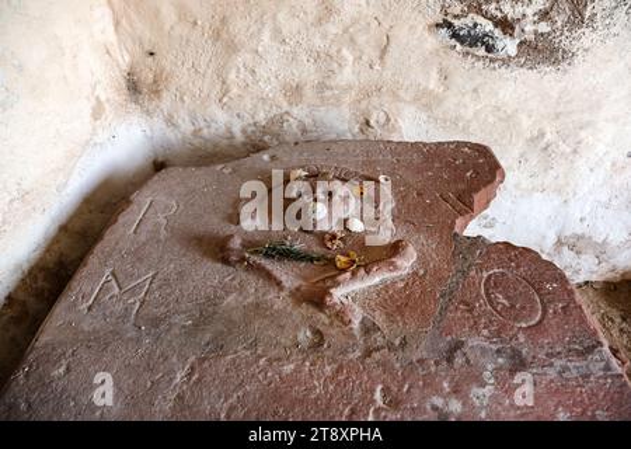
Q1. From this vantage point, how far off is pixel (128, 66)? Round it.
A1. 1.35 meters

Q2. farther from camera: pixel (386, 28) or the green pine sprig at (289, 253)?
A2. pixel (386, 28)

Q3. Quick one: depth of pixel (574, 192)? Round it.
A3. 1.37 meters

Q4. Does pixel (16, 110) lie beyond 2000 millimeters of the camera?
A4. no

